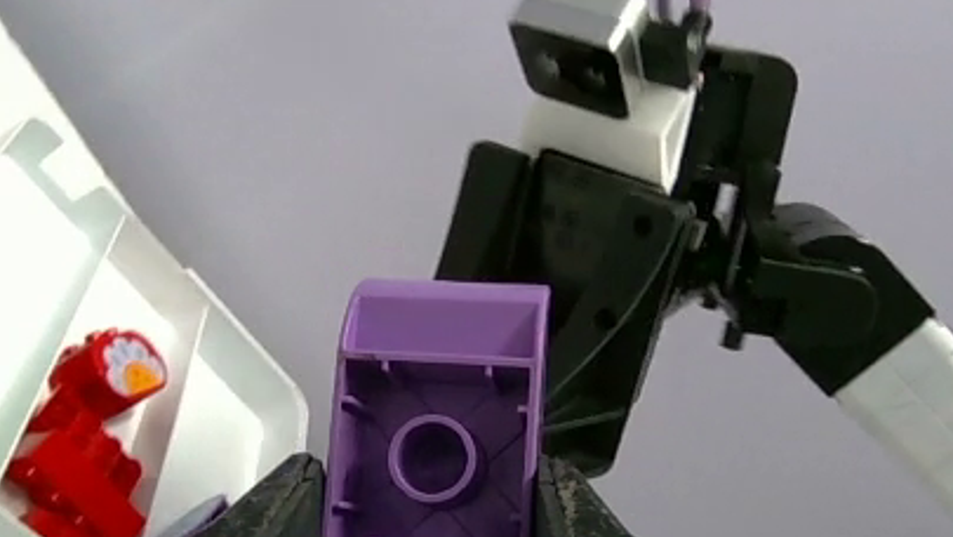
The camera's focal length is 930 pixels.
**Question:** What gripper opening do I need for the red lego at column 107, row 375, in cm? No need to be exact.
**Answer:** About 4 cm

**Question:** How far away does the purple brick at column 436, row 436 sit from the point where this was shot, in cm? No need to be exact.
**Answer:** About 14 cm

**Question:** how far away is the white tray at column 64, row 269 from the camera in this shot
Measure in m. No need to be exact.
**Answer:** About 0.55 m

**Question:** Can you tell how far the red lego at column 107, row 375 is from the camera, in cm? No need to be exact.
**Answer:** About 48 cm

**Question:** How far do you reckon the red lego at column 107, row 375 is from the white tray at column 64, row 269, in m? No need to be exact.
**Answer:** About 0.10 m

